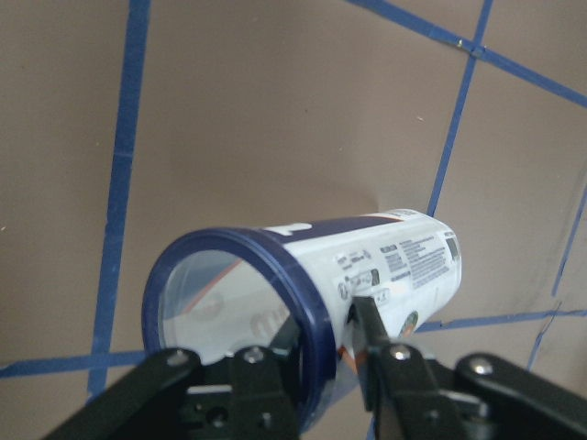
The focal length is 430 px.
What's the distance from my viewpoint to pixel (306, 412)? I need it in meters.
0.133 meters
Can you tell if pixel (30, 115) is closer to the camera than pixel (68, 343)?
yes
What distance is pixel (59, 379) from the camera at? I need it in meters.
0.237 meters
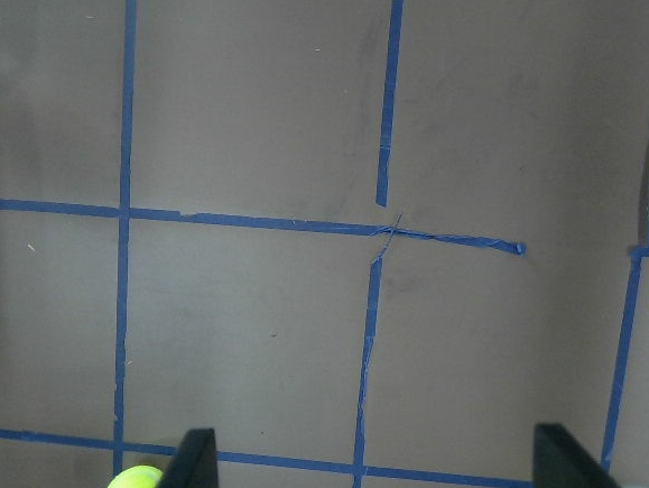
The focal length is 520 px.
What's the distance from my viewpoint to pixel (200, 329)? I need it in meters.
0.510 meters
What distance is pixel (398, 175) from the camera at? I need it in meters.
0.479 meters
